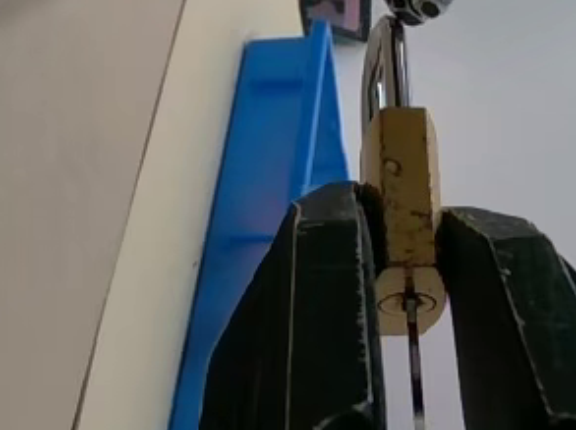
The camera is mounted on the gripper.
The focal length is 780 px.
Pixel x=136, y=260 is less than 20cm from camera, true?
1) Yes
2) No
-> 2
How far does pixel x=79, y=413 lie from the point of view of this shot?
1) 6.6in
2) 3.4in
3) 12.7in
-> 3
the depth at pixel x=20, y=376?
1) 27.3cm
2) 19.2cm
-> 1
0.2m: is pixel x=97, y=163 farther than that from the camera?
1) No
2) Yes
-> 2
